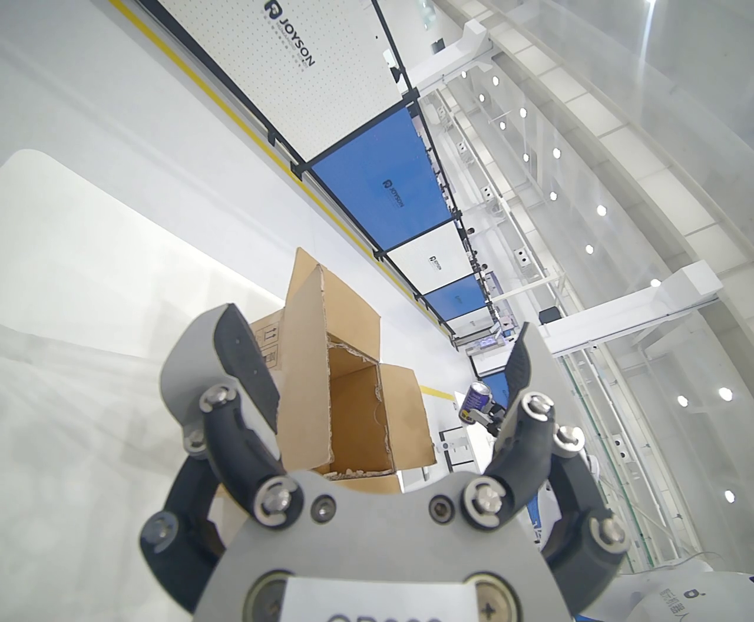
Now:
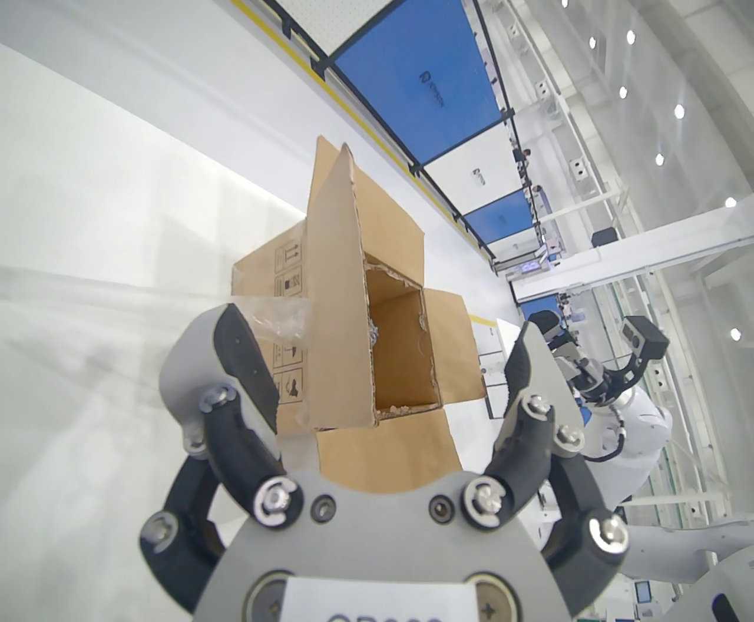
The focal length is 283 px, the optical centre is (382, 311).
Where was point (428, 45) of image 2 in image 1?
[390, 161]
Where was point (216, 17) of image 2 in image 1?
[212, 126]
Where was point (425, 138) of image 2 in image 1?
[387, 230]
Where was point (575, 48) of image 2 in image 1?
[512, 161]
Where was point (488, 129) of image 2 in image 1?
[441, 225]
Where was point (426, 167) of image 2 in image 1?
[389, 253]
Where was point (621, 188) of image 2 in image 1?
[558, 273]
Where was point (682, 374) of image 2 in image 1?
[639, 443]
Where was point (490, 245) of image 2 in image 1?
[449, 322]
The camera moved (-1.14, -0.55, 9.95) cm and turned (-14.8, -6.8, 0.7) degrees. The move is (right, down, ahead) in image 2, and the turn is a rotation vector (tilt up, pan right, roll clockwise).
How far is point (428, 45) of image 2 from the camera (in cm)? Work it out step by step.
Match in image 1: (390, 161)
Lens distortion: too large to triangulate
Estimated depth ≈ 196.6 cm
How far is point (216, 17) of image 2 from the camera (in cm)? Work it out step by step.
Match in image 1: (212, 126)
Lens distortion: too large to triangulate
Estimated depth ≈ 130.8 cm
